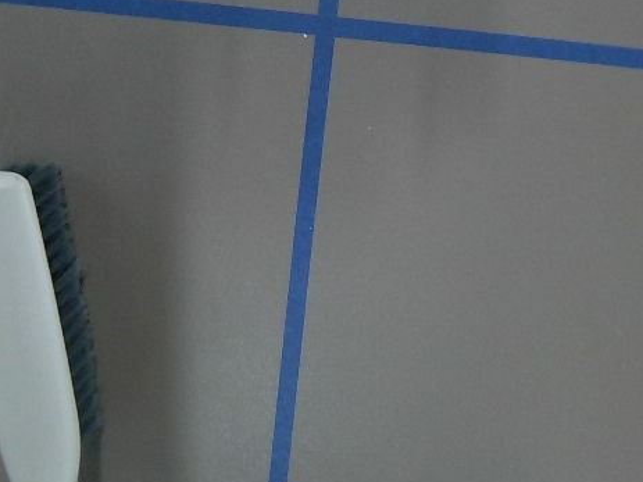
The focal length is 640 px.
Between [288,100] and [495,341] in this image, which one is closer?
[288,100]

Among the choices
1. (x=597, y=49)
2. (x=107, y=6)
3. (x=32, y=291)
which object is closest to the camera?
(x=32, y=291)

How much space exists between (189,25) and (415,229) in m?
0.15

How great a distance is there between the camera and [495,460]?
1.178 feet

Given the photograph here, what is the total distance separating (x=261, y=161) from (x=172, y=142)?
4.6 cm

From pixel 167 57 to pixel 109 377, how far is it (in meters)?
0.17

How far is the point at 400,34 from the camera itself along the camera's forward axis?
0.32 meters

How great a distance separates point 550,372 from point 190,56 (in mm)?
251

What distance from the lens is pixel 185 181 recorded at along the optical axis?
12.77 inches

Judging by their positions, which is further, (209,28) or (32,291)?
(209,28)

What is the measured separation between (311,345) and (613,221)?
0.559 feet

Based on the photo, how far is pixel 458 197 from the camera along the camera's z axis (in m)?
0.34

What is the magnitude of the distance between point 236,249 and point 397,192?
88 mm

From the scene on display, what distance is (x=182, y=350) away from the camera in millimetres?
338

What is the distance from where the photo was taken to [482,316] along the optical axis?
346 millimetres

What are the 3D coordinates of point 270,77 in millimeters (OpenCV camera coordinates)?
(-26, -83, 319)

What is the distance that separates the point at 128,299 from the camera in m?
0.33

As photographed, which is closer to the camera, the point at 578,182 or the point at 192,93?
the point at 192,93

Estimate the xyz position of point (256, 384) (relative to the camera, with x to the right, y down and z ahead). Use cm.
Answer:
(-3.5, 7.6, 34.3)

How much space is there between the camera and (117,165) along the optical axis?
0.32 m

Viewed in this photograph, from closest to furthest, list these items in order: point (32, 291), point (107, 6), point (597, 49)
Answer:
point (32, 291) → point (107, 6) → point (597, 49)

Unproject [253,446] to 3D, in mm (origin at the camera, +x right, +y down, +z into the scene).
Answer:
(-37, 110, 348)

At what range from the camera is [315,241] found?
0.33m
